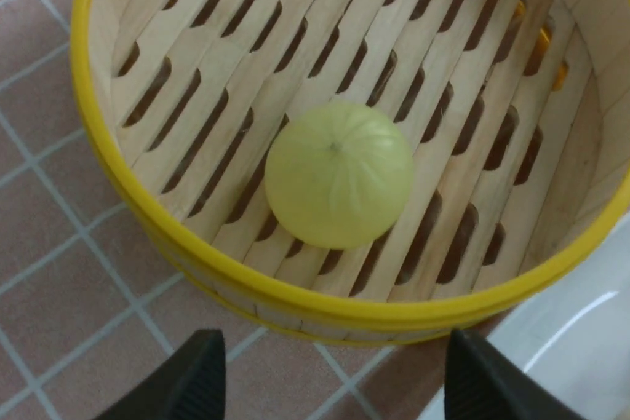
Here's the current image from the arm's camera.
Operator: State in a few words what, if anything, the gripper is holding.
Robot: Nothing visible between the jaws
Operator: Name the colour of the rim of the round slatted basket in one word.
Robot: Yellow
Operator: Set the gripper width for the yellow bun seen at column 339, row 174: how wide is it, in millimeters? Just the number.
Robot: 58
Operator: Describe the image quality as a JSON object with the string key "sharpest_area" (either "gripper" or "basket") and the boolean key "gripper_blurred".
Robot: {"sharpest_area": "basket", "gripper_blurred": true}
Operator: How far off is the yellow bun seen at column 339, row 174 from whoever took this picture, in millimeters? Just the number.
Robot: 189
